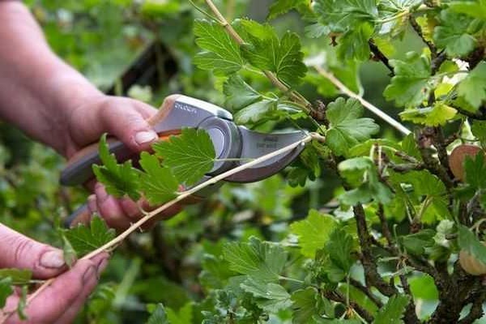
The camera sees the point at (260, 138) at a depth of 38.4 inches.
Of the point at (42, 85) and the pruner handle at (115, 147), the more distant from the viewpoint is the point at (42, 85).
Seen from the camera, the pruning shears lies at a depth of 39.0 inches.
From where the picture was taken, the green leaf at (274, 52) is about 33.6 inches away.
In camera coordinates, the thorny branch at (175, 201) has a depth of 34.2 inches.
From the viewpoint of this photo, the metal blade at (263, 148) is 38.1 inches away.
